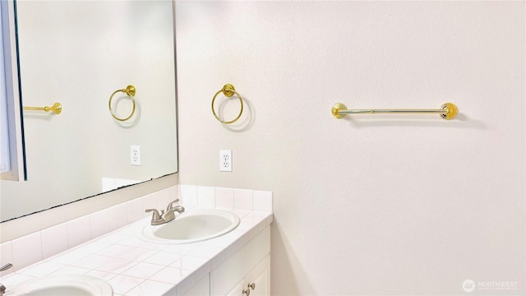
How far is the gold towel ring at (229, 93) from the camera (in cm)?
176.2
